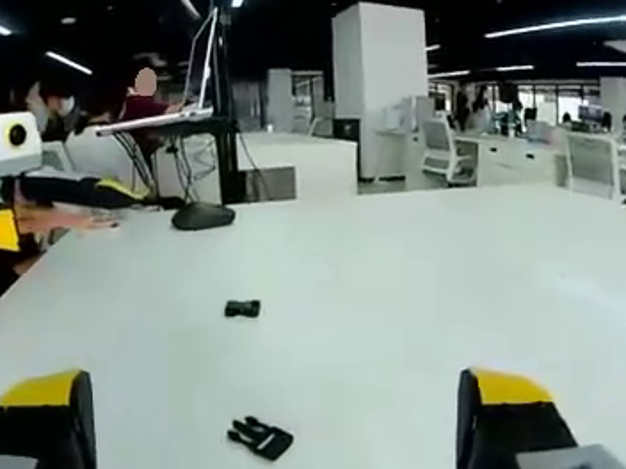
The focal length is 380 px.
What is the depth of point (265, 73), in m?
5.613
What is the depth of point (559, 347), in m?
0.217
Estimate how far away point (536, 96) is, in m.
4.292
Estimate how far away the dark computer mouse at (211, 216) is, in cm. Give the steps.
Real size ≈ 9.7 cm
Endpoints: (173, 216), (233, 216)
Size in the image = 233 − 173 = 60 px
Distance from the camera = focal length × real size / size in the image = 380 × 9.7 / 60 = 61.4 cm
